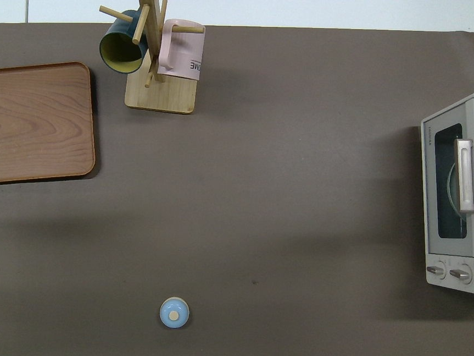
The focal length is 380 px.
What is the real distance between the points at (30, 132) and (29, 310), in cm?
39.3
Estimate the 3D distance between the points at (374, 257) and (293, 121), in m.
0.357
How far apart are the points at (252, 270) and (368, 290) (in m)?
0.260
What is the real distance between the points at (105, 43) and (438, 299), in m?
0.892
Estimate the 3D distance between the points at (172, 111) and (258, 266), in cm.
40.3
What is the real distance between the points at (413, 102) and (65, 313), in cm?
93.1
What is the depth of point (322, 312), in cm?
83.2
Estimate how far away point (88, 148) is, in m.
0.850
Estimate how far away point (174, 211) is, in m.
0.850
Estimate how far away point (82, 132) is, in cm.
85.3
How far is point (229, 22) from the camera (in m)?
0.885
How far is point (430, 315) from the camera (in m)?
0.837
